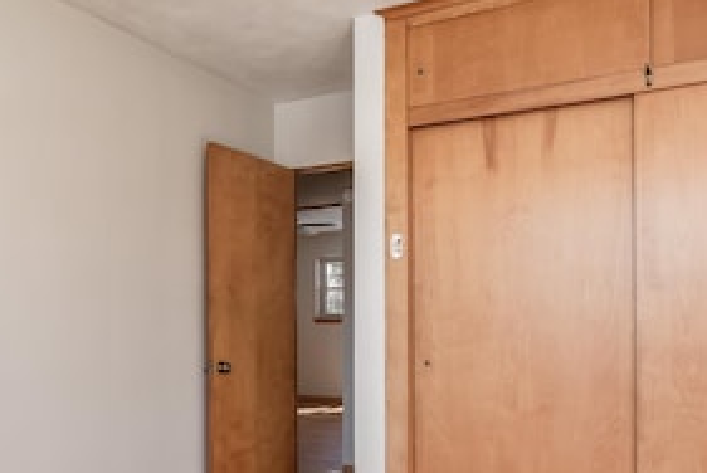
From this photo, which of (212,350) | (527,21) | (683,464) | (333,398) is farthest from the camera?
(333,398)

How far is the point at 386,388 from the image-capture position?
10.1ft

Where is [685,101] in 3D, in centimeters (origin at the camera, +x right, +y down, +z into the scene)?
(116, -45, 272)

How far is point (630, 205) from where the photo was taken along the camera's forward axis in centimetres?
279

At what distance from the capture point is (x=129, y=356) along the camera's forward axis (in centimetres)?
330

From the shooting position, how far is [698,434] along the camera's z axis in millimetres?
2558

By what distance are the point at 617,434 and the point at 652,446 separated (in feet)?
0.44

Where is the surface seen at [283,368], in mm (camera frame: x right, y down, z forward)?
(-420, 784, 4184)

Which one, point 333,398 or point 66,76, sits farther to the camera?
point 333,398

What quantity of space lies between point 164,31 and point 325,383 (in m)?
7.29

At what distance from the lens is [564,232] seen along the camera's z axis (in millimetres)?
2890

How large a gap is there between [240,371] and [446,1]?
2054mm

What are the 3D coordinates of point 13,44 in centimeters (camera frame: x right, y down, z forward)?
(-133, -74, 290)

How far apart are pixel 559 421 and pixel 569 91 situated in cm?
126

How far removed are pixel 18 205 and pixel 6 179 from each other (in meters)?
0.11

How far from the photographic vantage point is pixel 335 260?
34.0 feet

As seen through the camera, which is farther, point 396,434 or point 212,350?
point 212,350

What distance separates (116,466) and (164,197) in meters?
1.31

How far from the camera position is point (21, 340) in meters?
2.78

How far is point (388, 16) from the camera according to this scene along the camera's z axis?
328 cm

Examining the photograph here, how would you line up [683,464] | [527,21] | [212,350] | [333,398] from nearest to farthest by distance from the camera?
[683,464]
[527,21]
[212,350]
[333,398]

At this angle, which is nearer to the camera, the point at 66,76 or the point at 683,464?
the point at 683,464

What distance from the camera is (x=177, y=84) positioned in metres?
3.77
